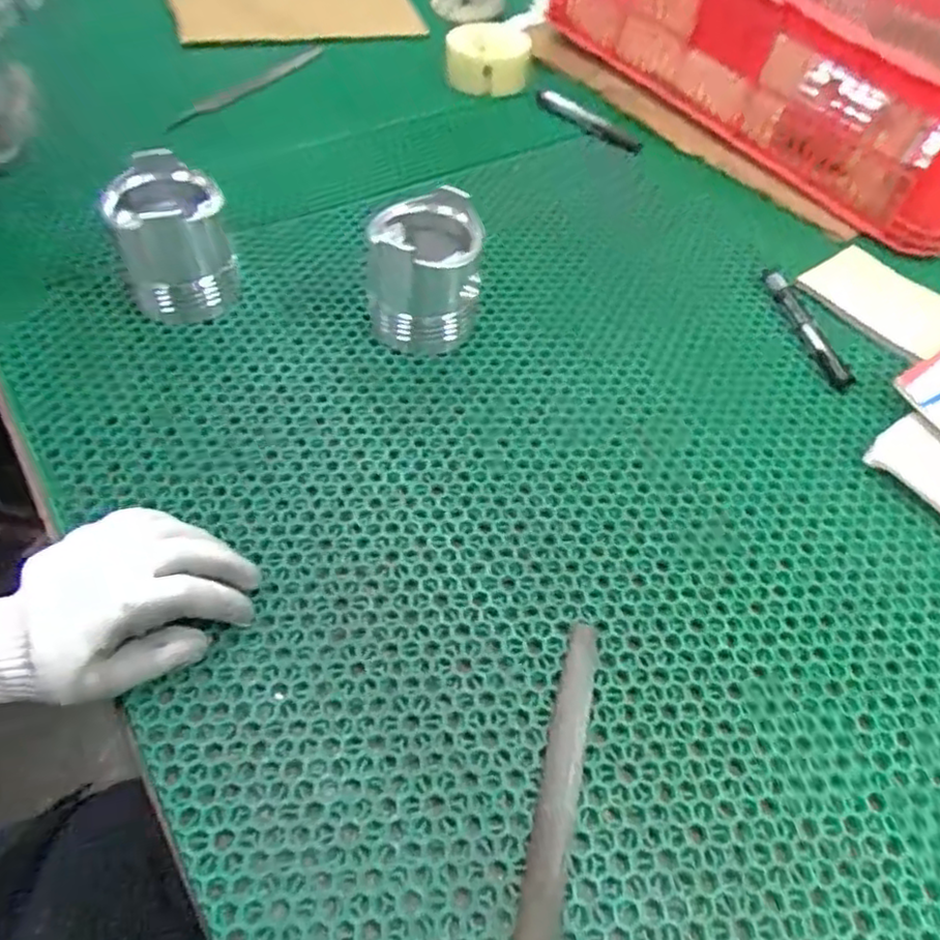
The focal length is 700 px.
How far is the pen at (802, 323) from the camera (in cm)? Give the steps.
Opposite edges: (764, 269), (848, 388)
Physical size parallel to the image plane: about 12.5 cm
Size in the image = sqrt((848 - 764)^2 + (388 - 269)^2) = 146 px
Depth = focal length * physical size / size in the image = 700 * 12.5 / 146 = 59.9 cm
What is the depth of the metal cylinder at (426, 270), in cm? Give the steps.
Opposite edges: (438, 186), (437, 355)
Physical size parallel to the image plane: about 13.0 cm
Size in the image = sqrt((438 - 437)^2 + (355 - 186)^2) = 169 px
Depth = focal length * physical size / size in the image = 700 * 13.0 / 169 = 53.8 cm
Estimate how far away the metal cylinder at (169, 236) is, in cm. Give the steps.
Opposite edges: (141, 151), (207, 321)
Physical size parallel to the image plane: about 13.7 cm
Size in the image = sqrt((207 - 141)^2 + (321 - 151)^2) = 182 px
Depth = focal length * physical size / size in the image = 700 * 13.7 / 182 = 52.7 cm
